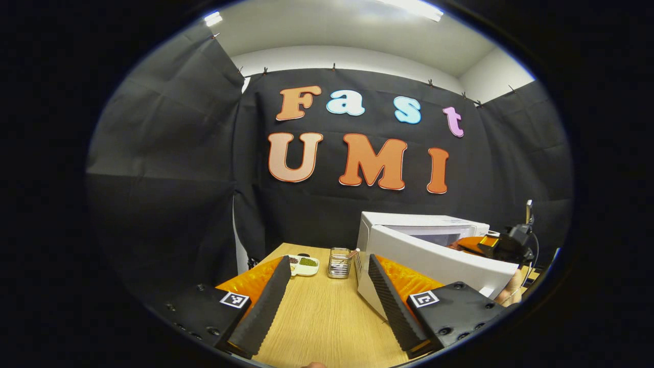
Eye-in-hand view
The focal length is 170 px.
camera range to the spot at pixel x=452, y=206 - 799 mm
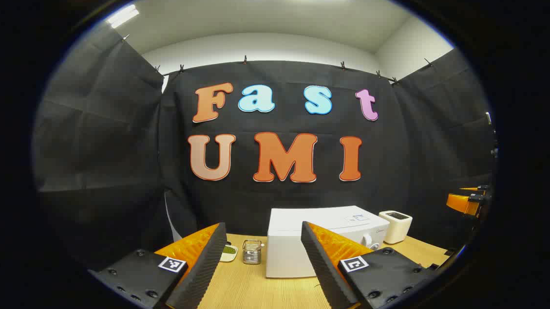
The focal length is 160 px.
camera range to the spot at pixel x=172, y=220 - 783 mm
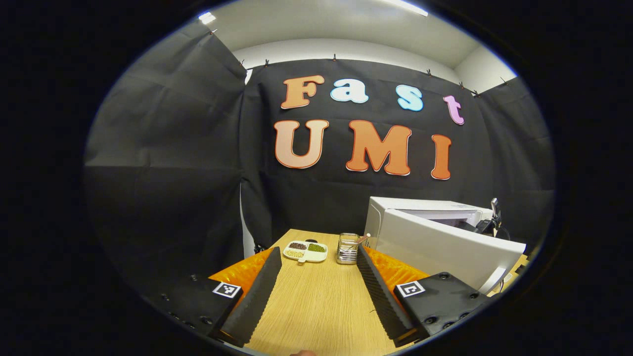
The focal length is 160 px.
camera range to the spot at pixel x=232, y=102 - 743 mm
